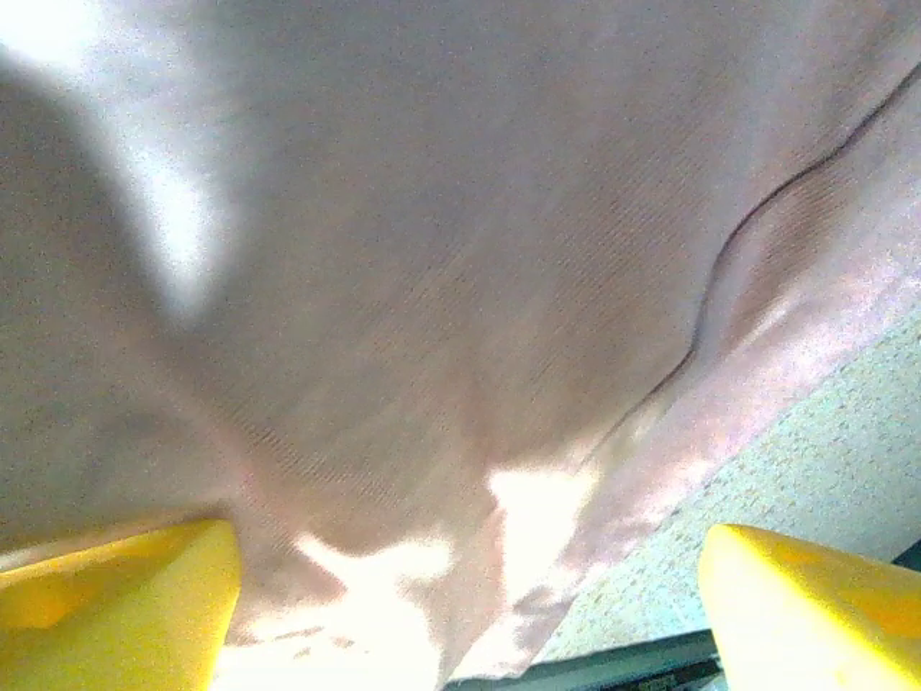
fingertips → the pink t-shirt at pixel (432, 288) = 0.04m
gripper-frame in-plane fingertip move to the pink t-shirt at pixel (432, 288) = left: 0.01m, up: 0.04m
